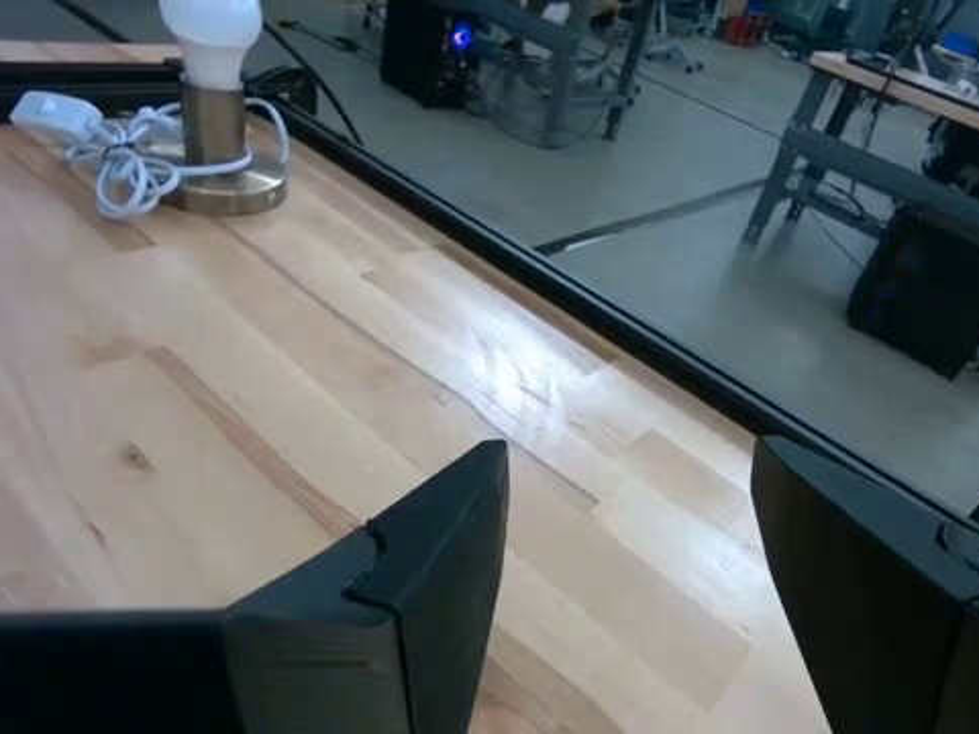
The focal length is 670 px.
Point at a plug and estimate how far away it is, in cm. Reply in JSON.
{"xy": [58, 115], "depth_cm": 44.5}
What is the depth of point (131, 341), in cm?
34.3
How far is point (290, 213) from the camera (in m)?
0.492
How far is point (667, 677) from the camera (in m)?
0.270
